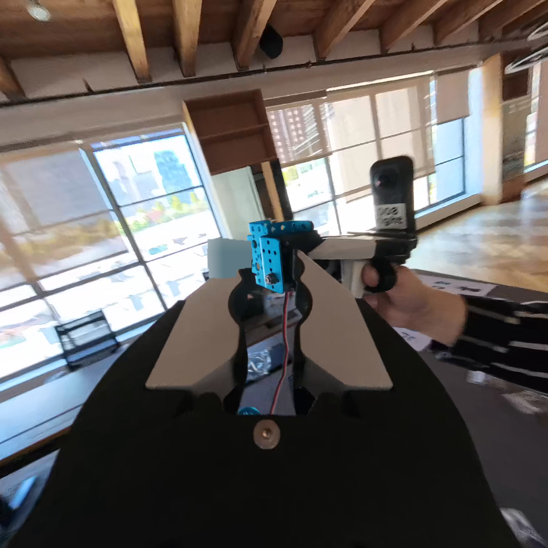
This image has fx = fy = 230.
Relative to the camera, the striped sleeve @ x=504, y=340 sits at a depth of 24 centimetres.
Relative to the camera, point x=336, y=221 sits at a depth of 436 centimetres.
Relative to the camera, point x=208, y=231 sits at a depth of 356 centimetres.
